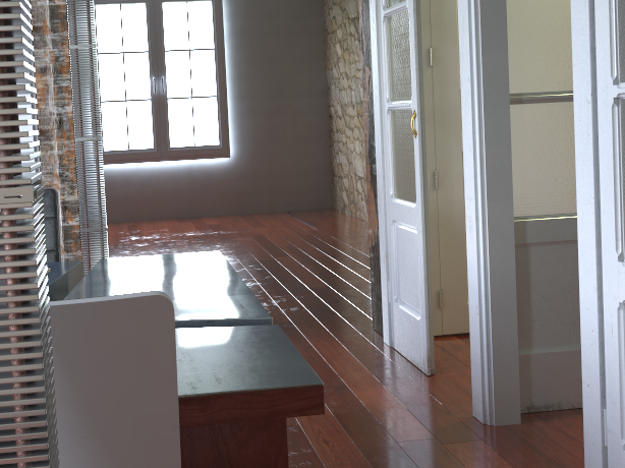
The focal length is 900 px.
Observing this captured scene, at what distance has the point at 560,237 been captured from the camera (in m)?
3.42

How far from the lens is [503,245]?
3.28 meters

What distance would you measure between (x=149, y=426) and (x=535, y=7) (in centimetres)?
254

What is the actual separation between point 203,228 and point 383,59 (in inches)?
216

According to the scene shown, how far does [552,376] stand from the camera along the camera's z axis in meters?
3.48

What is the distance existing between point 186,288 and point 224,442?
0.62m

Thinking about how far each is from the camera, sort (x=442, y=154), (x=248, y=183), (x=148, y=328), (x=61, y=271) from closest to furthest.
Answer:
(x=148, y=328) < (x=61, y=271) < (x=442, y=154) < (x=248, y=183)

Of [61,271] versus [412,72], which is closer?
[61,271]

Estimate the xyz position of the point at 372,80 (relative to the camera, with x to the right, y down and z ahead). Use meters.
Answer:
(0.30, -0.77, 4.50)

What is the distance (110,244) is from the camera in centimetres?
848

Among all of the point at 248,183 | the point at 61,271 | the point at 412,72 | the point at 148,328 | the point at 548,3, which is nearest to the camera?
the point at 148,328

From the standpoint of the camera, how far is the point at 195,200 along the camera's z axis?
34.5ft

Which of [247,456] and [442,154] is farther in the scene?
[442,154]

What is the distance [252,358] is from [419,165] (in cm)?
216

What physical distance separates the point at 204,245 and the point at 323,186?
9.72 feet

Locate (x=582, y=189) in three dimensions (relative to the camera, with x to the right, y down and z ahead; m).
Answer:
(0.73, -0.12, 2.52)

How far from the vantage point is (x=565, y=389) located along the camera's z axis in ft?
11.5

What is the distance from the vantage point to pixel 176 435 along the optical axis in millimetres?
1288

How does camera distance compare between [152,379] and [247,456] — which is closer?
[152,379]

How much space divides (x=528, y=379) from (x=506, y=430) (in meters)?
0.25

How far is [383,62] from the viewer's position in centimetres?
424

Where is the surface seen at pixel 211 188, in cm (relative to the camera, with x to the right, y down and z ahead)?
(-119, -53, 1054)

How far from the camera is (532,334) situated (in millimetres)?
3465
